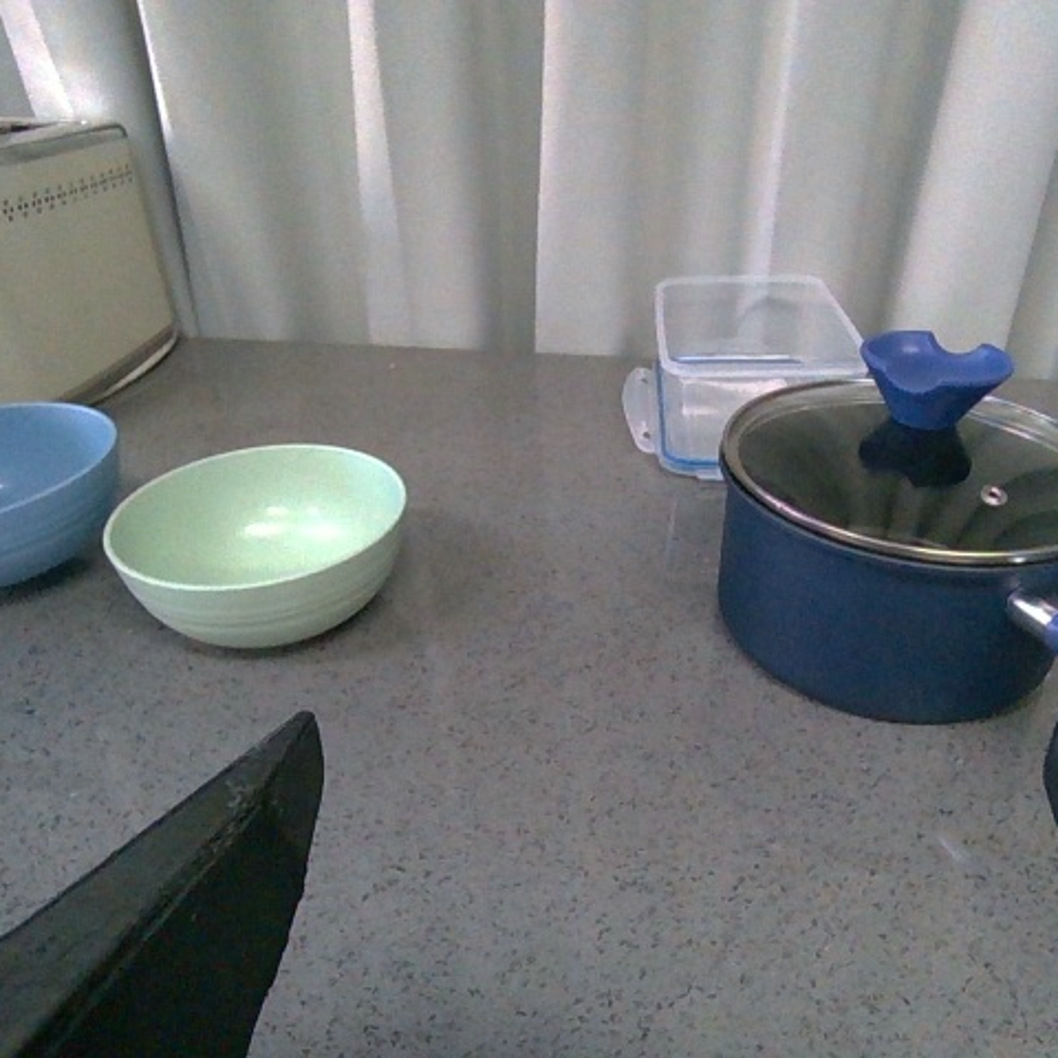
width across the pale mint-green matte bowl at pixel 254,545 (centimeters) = 12
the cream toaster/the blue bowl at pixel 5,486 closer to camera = blue bowl
